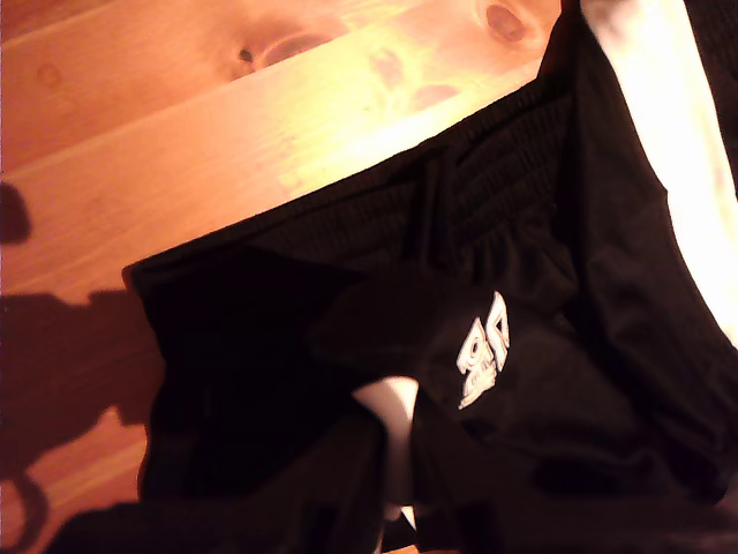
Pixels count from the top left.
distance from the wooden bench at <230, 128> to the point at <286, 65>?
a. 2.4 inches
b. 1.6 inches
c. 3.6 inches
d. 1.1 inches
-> b. 1.6 inches
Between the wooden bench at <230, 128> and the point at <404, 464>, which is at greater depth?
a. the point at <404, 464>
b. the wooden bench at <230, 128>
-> b. the wooden bench at <230, 128>
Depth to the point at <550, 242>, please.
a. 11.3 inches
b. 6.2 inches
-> a. 11.3 inches
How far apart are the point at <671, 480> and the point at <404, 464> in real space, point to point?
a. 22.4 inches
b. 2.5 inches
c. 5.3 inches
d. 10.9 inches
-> d. 10.9 inches
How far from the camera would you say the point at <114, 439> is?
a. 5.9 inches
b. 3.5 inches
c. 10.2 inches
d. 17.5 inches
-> c. 10.2 inches
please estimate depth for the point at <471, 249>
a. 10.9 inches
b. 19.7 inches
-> a. 10.9 inches
